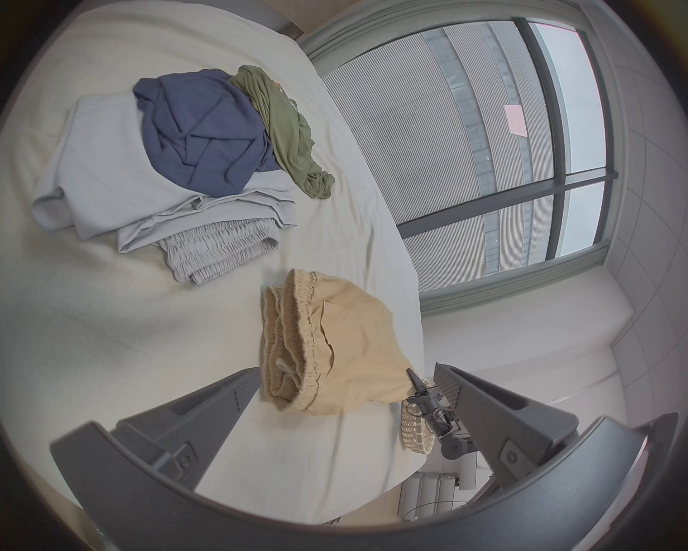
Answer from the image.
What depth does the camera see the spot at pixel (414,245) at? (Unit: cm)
The spot at pixel (414,245) sits 170.0 centimetres from the camera.
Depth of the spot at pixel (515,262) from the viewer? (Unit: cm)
The spot at pixel (515,262) has a depth from the camera of 154.6 centimetres.
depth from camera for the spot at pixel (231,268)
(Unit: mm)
The spot at pixel (231,268) lies at roughly 184 millimetres from the camera.
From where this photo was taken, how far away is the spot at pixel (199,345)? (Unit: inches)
From the lens, the spot at pixel (199,345) is about 5.4 inches away.
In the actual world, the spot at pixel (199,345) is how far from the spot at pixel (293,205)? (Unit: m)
A string stretched from the spot at pixel (199,345) to the spot at pixel (293,205) would measure 0.261 metres.
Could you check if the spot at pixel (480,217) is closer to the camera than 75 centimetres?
no
